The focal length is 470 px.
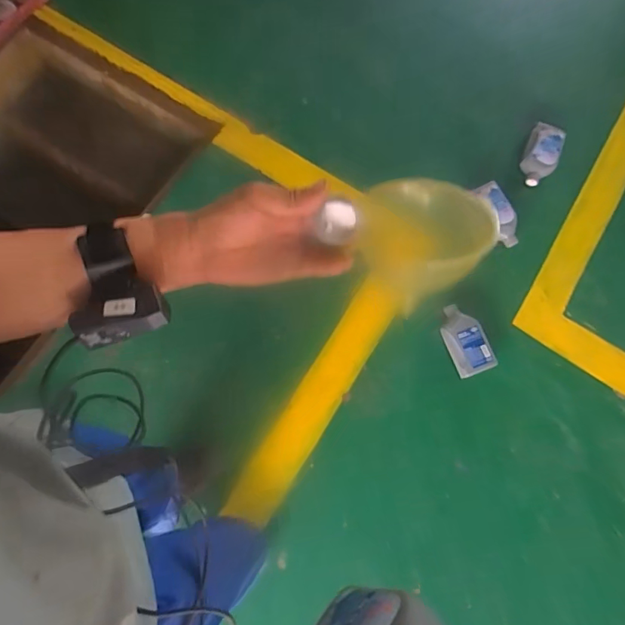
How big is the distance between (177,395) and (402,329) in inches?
27.75

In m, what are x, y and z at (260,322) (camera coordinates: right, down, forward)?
(-0.157, 0.030, 1.420)

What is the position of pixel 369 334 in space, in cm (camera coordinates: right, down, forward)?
(16.7, 6.6, 136.8)

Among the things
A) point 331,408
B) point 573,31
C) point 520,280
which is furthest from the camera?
point 573,31

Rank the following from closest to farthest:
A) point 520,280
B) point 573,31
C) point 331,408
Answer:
point 331,408
point 520,280
point 573,31

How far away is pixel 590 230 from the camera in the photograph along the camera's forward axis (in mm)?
1532

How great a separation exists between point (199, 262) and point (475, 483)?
126.7cm

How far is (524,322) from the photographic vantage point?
1.437 metres

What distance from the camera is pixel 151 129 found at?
1.904 meters

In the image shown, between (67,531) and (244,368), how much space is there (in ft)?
3.402

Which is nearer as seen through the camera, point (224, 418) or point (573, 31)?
point (224, 418)

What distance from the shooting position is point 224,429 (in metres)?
1.412

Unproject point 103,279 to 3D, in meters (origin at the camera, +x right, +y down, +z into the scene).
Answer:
(-0.164, -0.026, 0.365)

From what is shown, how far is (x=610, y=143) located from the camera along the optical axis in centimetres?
163.5

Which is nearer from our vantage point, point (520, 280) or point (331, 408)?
point (331, 408)

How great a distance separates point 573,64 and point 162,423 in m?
1.780

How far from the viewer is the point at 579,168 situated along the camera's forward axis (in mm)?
1576

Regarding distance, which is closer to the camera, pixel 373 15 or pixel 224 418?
pixel 224 418

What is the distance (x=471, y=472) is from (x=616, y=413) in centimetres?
46.0

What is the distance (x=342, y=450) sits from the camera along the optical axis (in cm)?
147.8

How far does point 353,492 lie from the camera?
57.27 inches

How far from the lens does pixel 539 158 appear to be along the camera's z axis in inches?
59.81

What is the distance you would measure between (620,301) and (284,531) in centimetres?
125.7
